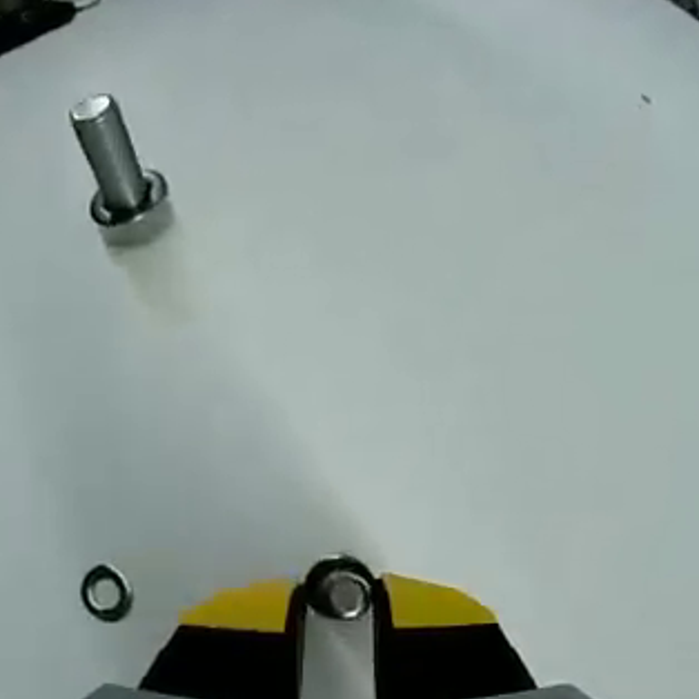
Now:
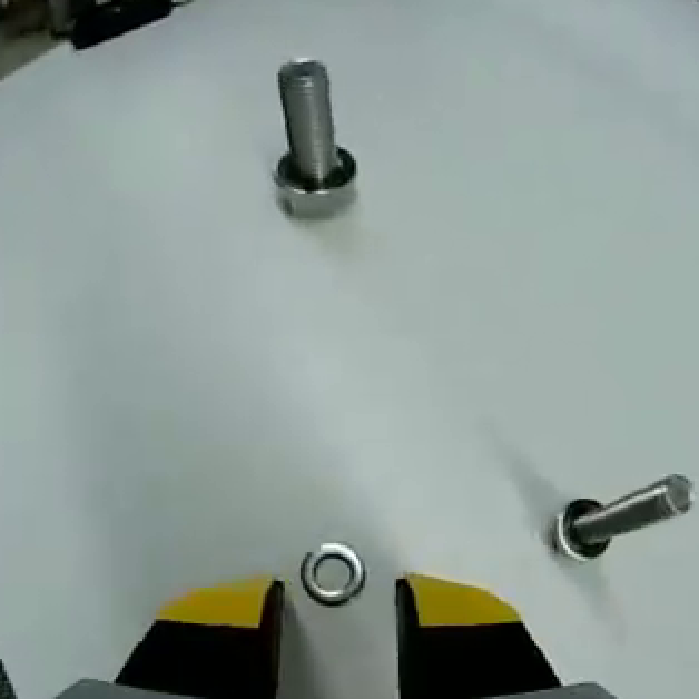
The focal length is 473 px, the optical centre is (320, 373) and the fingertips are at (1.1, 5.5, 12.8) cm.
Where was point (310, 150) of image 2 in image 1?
[114, 182]
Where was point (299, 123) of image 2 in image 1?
[99, 159]
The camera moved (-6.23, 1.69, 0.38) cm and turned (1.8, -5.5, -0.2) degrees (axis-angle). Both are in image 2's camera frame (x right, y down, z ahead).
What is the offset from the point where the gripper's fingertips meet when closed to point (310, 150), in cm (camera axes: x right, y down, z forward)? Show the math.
In image 1: (114, 182)
Lens distortion: too large to triangulate
Depth ≈ 17.5 cm
Right of the camera ≈ -0.4 cm
Down from the camera ≈ -9.0 cm
From the fingertips = (right, down, depth) − fingertips = (-0.4, -9.0, 17.5) − (1.1, 5.5, 12.8) = (-1.5, -14.5, 4.7) cm
Would the fingertips close on that exact spot? no
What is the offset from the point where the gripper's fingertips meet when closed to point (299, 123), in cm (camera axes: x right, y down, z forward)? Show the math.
In image 1: (99, 159)
Lens distortion: too large to triangulate
Depth ≈ 16.4 cm
Right of the camera ≈ -0.8 cm
Down from the camera ≈ -9.6 cm
From the fingertips = (right, down, depth) − fingertips = (-0.8, -9.6, 16.4) − (1.1, 5.5, 12.8) = (-1.9, -15.1, 3.6) cm
Would the fingertips close on that exact spot? no
